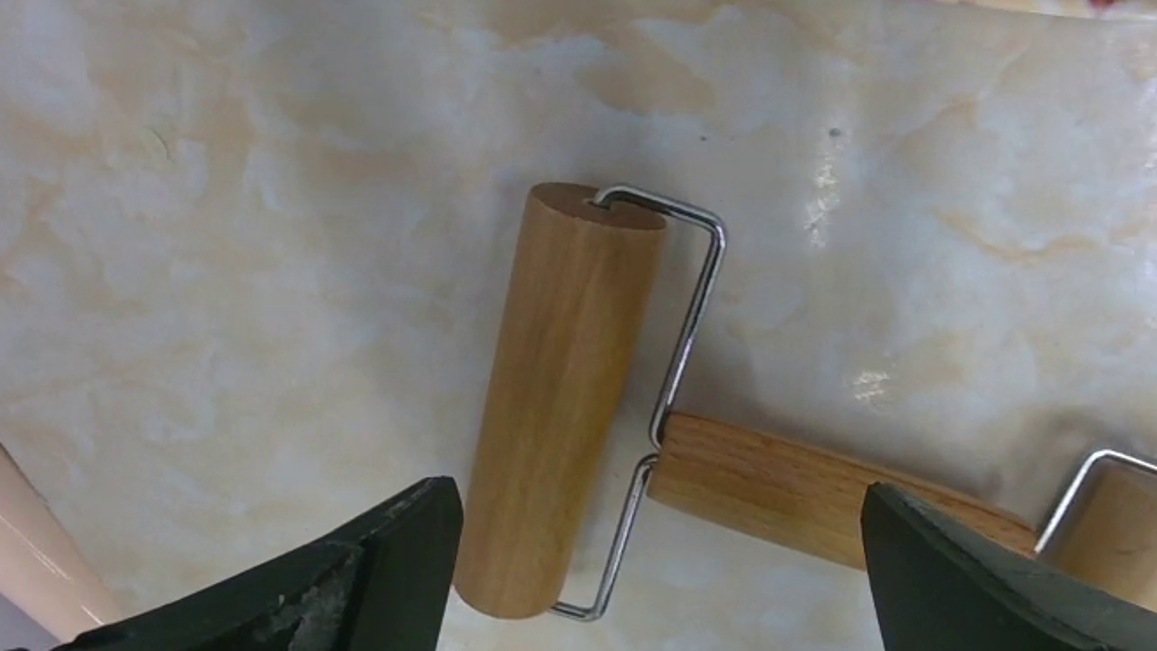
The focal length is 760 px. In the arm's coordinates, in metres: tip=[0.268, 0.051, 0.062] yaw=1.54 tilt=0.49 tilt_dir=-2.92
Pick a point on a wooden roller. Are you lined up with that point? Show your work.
Wooden roller: pixel (589, 246)
Going straight down, the gripper lands at: (671, 442)
Offset right in the image ~ -0.015 m
Offset up in the image ~ 0.047 m
Image right, in the arm's axes = (cos(yaw), sin(yaw)) = (cos(1.54), sin(1.54)) = (0.031, 1.000)
Image up, in the arm's axes = (-sin(yaw), cos(yaw)) = (-1.000, 0.031)
Move = offset right * image right + offset up * image up = -0.015 * (0.031, 1.000) + 0.047 * (-1.000, 0.031) = (-0.047, -0.014) m
Target = tip + move = (0.268, 0.051) + (-0.047, -0.014) = (0.221, 0.037) m
Distance to move = sqrt((-0.047)**2 + (-0.014)**2) = 0.049 m
Lined up (within 0.02 m)? 0.049 >= 0.02, so no
